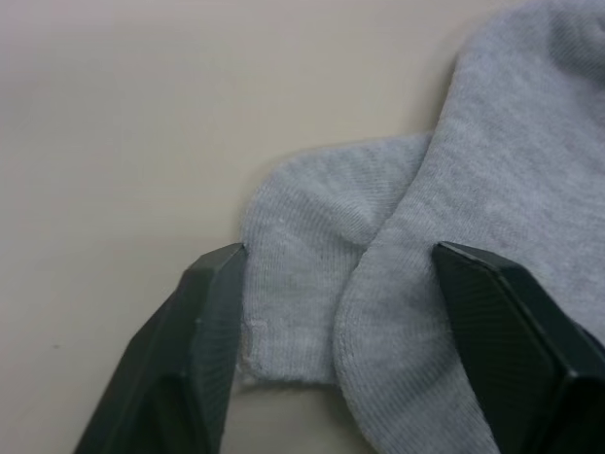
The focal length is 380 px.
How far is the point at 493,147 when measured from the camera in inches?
4.39

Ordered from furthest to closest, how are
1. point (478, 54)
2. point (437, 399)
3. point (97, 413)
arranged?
point (478, 54) → point (437, 399) → point (97, 413)

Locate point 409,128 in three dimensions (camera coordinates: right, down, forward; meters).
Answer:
(0.034, -0.031, 0.121)

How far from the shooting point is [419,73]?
0.125m

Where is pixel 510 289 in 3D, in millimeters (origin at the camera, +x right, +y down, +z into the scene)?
(38, 11, 69)

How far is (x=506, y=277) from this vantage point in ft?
0.235

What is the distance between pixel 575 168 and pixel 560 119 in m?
0.017

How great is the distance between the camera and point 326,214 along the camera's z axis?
0.099 metres

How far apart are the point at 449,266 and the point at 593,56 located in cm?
9.8

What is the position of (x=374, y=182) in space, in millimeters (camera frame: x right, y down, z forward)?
(20, -12, 107)

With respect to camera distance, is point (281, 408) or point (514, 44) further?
point (514, 44)

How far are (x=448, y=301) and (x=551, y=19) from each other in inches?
4.21

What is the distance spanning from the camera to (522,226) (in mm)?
107

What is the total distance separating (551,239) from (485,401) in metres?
0.058

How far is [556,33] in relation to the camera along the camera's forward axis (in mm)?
127

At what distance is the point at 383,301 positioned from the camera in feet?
0.302

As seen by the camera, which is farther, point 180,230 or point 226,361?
point 180,230

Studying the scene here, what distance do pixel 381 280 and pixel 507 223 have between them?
0.043 meters

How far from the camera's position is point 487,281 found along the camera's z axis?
7.4 cm

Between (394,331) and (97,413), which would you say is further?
(394,331)

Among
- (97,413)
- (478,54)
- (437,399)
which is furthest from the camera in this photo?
(478,54)

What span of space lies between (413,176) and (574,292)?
0.053 m

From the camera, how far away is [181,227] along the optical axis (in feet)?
0.338
